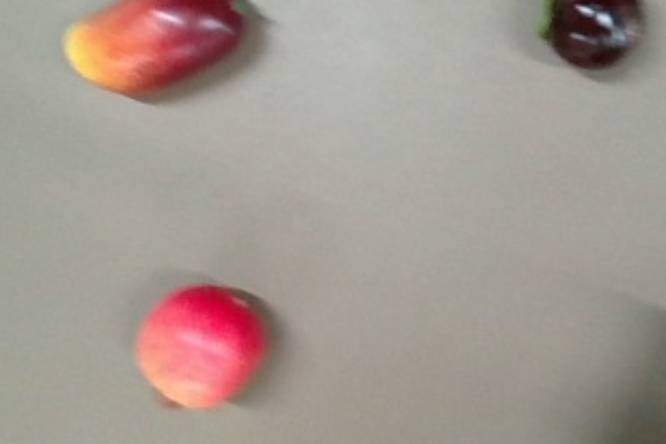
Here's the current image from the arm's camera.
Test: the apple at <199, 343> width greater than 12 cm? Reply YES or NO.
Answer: NO.
